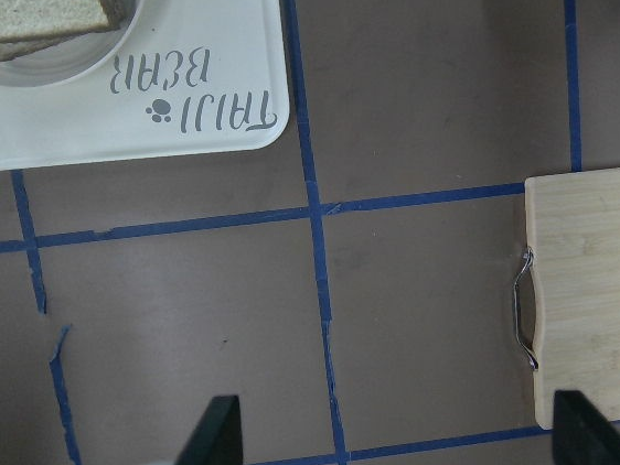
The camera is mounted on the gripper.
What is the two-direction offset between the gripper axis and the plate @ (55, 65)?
left: 10.0 inches, up: 6.0 inches
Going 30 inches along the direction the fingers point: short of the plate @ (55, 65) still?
no
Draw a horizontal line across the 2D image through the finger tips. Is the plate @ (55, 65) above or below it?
above
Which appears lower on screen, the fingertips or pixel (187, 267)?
the fingertips
